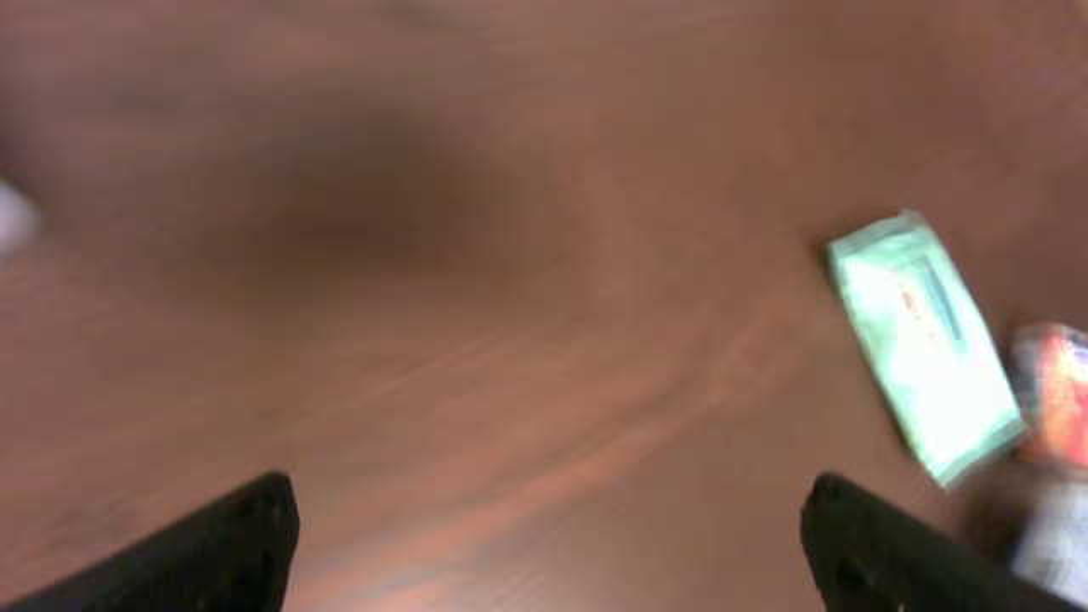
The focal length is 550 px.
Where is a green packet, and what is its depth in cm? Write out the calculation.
Position in the image: (920, 325)
Opposite edges: (870, 226), (982, 457)
Size in pixels = √((982 − 870)² + (457 − 226)²) = 257 px
Real size ≈ 14.4 cm
Depth = focal length × real size ÷ size in pixels = 550 × 14.4 ÷ 257 = 30.8 cm
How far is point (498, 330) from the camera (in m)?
0.261
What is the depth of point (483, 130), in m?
0.283
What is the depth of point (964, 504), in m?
0.311
